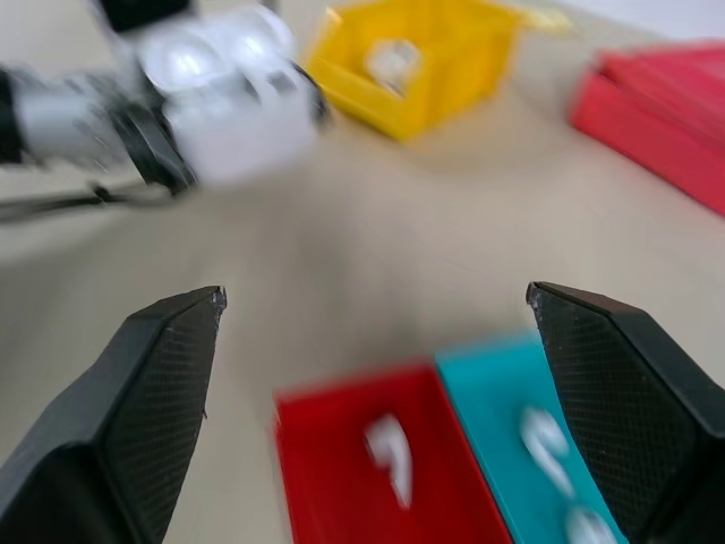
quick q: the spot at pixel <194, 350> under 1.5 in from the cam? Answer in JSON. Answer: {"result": false}
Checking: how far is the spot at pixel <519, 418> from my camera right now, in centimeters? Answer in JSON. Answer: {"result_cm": 21.6}
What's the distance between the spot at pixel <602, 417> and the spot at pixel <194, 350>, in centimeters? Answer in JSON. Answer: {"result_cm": 7.3}
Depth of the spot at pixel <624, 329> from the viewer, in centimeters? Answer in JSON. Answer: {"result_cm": 7.0}
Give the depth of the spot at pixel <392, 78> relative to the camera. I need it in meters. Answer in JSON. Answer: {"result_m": 0.415}
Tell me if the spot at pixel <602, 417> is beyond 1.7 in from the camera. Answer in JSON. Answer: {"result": true}
